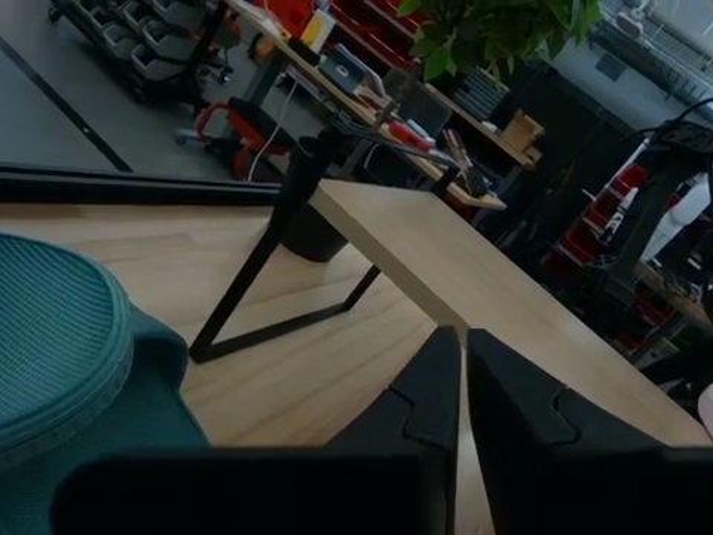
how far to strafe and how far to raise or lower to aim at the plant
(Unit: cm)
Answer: 5.0 cm to the right and 10.9 cm up.
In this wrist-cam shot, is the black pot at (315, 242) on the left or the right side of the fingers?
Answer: Left.
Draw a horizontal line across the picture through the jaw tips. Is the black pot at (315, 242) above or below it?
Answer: Above.
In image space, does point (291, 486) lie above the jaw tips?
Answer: No.
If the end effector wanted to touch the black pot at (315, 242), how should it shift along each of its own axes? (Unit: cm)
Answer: 12.2 cm to the left, 9.1 cm down and 39.7 cm forward.
